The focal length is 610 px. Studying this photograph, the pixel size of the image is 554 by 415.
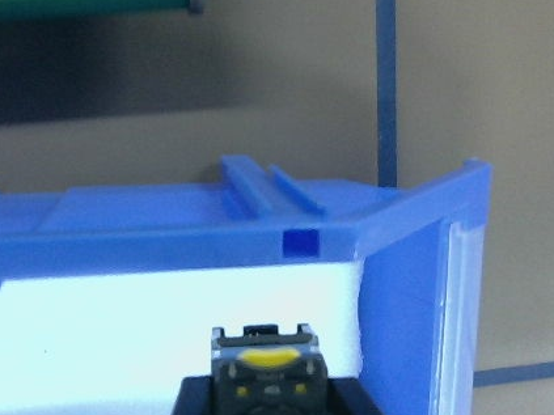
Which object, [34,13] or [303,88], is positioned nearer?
[34,13]

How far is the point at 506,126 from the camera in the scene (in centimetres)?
32.3

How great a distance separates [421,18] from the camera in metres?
0.301

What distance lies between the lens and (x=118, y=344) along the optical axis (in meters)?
0.279

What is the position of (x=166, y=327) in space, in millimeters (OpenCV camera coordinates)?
(-52, 57, 283)

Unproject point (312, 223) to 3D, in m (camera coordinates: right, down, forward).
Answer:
(0.010, 0.004, 0.168)

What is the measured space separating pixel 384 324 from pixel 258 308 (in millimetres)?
59

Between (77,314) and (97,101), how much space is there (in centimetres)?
9.9

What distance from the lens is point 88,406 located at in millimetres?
282

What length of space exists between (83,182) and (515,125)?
0.724ft

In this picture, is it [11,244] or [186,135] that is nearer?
[11,244]

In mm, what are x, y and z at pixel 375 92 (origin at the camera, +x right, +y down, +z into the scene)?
(48, -57, 305)

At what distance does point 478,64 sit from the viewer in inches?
12.31

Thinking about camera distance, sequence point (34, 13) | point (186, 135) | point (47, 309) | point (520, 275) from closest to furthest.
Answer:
point (34, 13) → point (47, 309) → point (186, 135) → point (520, 275)

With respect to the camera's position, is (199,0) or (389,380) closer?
(199,0)

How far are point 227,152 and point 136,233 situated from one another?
0.144 m

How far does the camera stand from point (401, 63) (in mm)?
304

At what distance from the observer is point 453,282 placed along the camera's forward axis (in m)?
0.261

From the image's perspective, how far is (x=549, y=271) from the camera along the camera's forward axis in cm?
34.7

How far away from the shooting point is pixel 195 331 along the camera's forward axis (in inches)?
11.26

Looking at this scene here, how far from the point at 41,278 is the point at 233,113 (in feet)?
0.519

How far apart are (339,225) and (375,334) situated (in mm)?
141

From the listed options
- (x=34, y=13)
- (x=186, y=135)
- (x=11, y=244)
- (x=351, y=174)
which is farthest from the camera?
(x=351, y=174)
